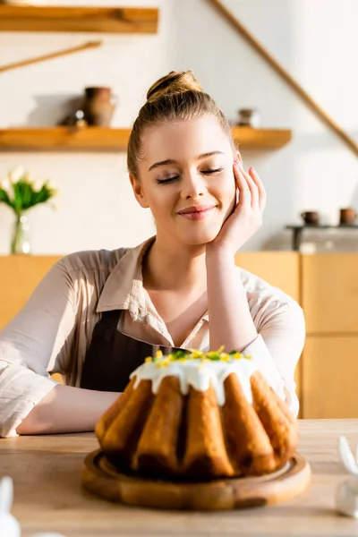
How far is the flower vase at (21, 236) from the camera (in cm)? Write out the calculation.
Opposite edges: (21, 214), (21, 254)
Real span: about 17.8 cm
Apparent span = 254 - 214 = 40 px
Focal length: about 770 px
Distance from the camera = focal length * real span / apparent span = 770 * 17.8 / 40 = 342.6 cm
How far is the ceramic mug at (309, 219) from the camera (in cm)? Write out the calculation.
Opposite edges: (301, 216), (319, 216)
Real span: about 8.8 cm
Apparent span = 319 - 301 = 18 px
Distance from the camera = focal length * real span / apparent span = 770 * 8.8 / 18 = 376.4 cm
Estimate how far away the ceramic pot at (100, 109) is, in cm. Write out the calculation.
Opposite edges: (98, 86), (98, 127)
Real span: about 18.8 cm
Apparent span = 127 - 86 = 41 px
Distance from the camera = focal length * real span / apparent span = 770 * 18.8 / 41 = 353.1 cm
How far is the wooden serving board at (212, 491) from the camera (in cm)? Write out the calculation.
Opposite edges: (82, 479), (308, 484)
Real span: about 23.1 cm
Apparent span = sqrt((308 - 82)^2 + (484 - 479)^2) = 226 px
Distance from the camera = focal length * real span / apparent span = 770 * 23.1 / 226 = 78.7 cm
